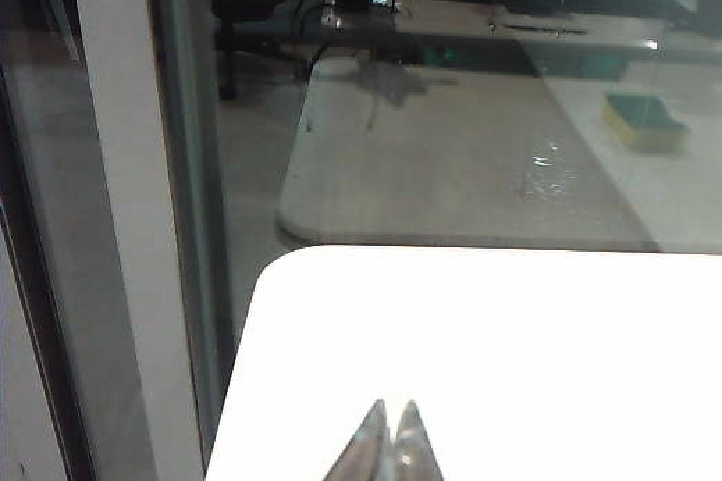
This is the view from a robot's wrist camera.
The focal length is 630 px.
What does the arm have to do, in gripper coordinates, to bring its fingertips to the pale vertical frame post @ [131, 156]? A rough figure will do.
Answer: left by 18 centimetres, down by 9 centimetres and forward by 26 centimetres
